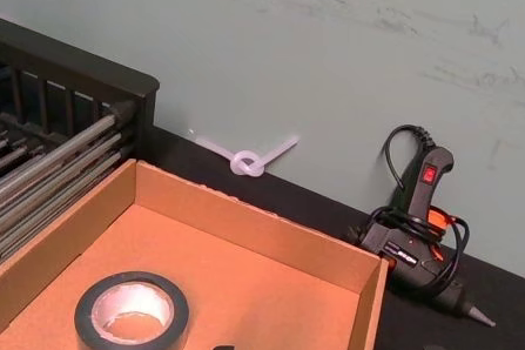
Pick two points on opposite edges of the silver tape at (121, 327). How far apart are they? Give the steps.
True size ≈ 5.5 cm
Edge pixels: (75, 327), (184, 327)
Size in the image = 184 − 75 = 109 px
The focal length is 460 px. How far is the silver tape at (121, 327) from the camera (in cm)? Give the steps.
Distance = focal length × true size ÷ size in the image = 460 × 5.5 ÷ 109 = 23.2 cm
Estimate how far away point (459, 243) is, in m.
0.348
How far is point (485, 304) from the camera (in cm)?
37.8
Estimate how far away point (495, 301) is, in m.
0.384
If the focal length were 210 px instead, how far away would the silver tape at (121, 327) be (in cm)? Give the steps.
Distance = focal length × true size ÷ size in the image = 210 × 5.5 ÷ 109 = 10.6 cm
